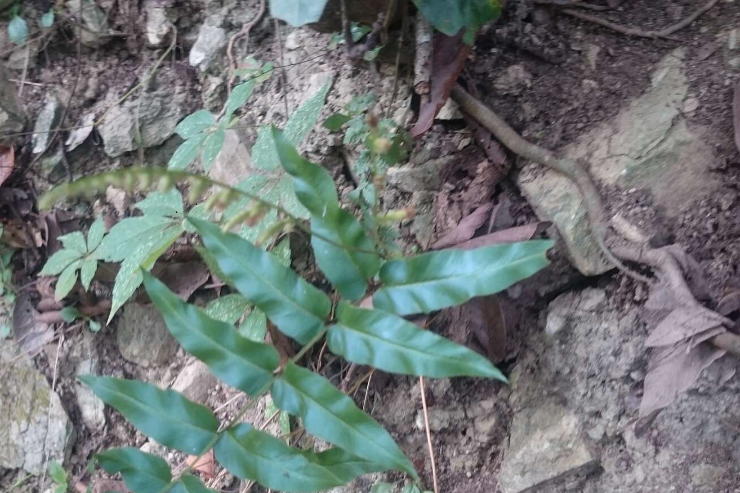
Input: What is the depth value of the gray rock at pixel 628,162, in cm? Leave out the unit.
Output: 54.7
